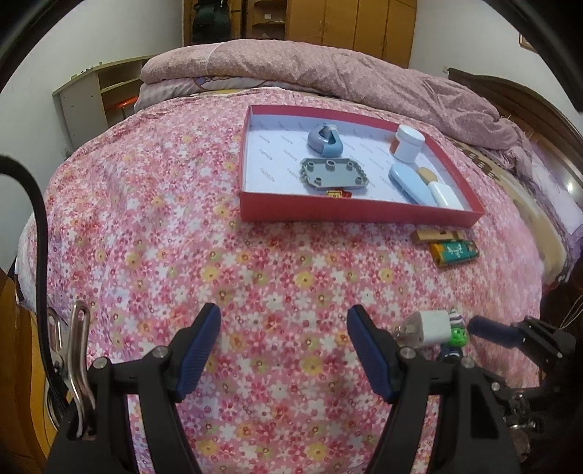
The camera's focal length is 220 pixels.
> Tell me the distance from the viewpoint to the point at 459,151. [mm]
394mm.
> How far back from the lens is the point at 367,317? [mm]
100mm.
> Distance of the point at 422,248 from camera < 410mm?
Yes.
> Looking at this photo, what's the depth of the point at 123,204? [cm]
15.8cm.
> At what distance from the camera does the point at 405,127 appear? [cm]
23.5cm.
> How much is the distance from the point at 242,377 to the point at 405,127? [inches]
13.0in.
